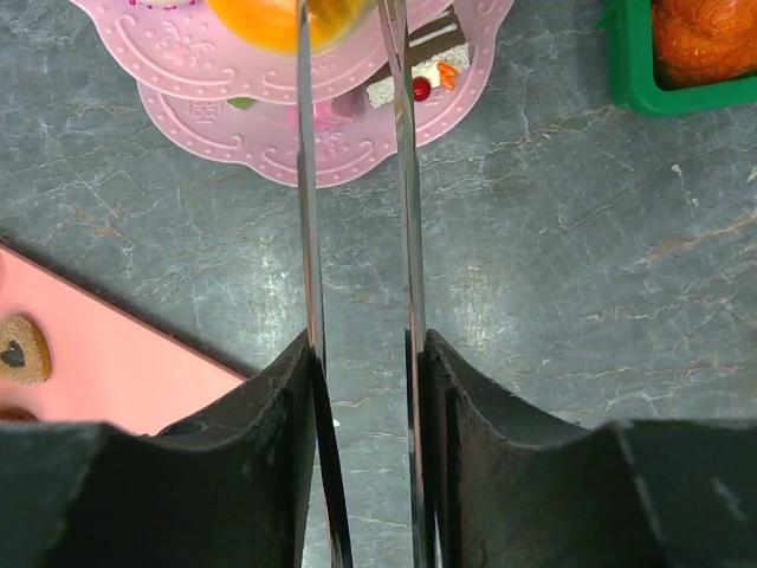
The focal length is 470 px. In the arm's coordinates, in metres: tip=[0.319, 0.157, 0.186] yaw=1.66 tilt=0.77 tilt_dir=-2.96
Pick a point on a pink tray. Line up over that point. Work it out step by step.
Pink tray: at (124, 375)
Going straight down, the gripper lands at: (395, 282)
Offset right in the picture ≈ -0.204 m
Offset up in the picture ≈ -0.069 m
Picture right, in the arm's axes = (cos(yaw), sin(yaw)) = (cos(1.66), sin(1.66)) = (-0.089, 0.996)
Picture up, in the arm's axes = (-sin(yaw), cos(yaw)) = (-0.996, -0.089)
Move = offset right × picture right + offset up × picture up = -0.204 × (-0.089, 0.996) + (-0.069) × (-0.996, -0.089) = (0.087, -0.197) m
New position = tip + move = (0.319, 0.157) + (0.087, -0.197) = (0.406, -0.040) m
Distance to move = √(0.087² + (-0.197)²) = 0.215 m
Lined up already (within 0.02 m)? 0.215 ≥ 0.02, so no
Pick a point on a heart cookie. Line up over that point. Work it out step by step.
Heart cookie: at (25, 354)
Going straight down, the gripper lands at: (395, 282)
Offset right in the picture ≈ -0.272 m
Offset up in the picture ≈ -0.051 m
Picture right, in the arm's axes = (cos(yaw), sin(yaw)) = (cos(1.66), sin(1.66)) = (-0.089, 0.996)
Picture up, in the arm's axes = (-sin(yaw), cos(yaw)) = (-0.996, -0.089)
Move = offset right × picture right + offset up × picture up = -0.272 × (-0.089, 0.996) + (-0.051) × (-0.996, -0.089) = (0.075, -0.266) m
New position = tip + move = (0.319, 0.157) + (0.075, -0.266) = (0.394, -0.109) m
Distance to move = √(0.075² + (-0.266)²) = 0.276 m
Lined up already (within 0.02 m)? 0.276 ≥ 0.02, so no
